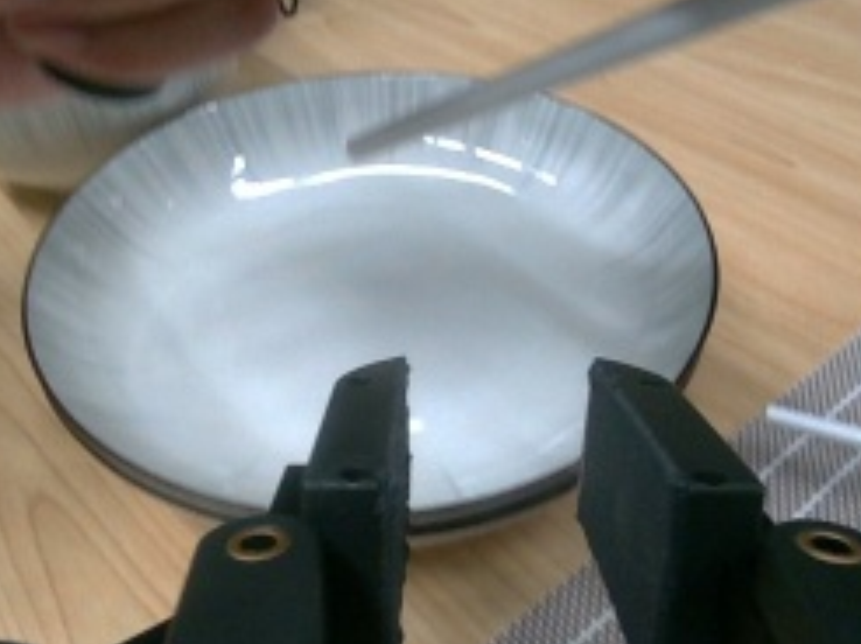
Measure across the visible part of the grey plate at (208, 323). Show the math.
Real span ~ 16.9 cm
Edges: (30, 273), (707, 324)
Span in pixels = sqrt((707 - 30)**2 + (324 - 273)**2) = 679 px
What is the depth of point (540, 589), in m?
0.175
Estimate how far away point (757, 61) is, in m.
0.350
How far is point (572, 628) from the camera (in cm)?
16.8
